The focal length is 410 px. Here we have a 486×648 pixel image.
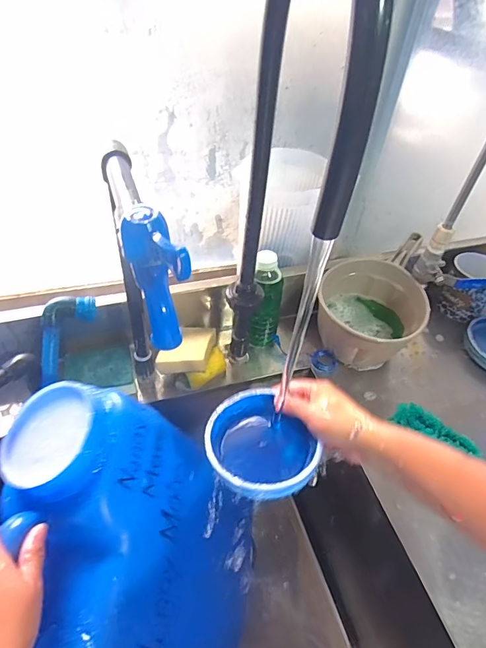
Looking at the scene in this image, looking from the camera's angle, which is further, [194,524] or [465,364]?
[465,364]

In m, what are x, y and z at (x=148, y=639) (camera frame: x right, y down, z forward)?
(-0.090, 0.301, 0.393)

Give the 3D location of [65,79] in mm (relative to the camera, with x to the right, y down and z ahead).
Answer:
(-238, -328, 552)

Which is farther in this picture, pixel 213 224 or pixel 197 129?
pixel 213 224

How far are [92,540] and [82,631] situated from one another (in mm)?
70

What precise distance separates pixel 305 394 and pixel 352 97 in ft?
1.03

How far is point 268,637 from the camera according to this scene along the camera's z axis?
2.284 feet

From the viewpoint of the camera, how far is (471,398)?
0.65m

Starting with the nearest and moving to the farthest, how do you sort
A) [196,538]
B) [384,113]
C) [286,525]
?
1. [196,538]
2. [384,113]
3. [286,525]

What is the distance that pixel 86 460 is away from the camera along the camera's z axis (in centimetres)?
40.9

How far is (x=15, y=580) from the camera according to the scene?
1.069ft

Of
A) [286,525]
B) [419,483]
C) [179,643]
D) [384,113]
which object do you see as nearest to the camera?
[419,483]

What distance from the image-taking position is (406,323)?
0.68m

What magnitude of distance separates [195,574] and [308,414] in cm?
22.7

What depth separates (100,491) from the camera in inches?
15.91

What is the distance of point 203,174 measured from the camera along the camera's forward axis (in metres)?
0.66

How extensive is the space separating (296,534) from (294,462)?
45.7 cm

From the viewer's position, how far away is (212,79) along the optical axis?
1.853 feet

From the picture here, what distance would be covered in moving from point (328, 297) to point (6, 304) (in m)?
0.55

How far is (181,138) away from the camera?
2.003 feet

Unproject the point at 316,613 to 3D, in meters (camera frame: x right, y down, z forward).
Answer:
(0.129, 0.507, 0.723)

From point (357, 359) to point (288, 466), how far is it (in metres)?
0.27

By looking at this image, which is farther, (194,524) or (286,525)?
(286,525)
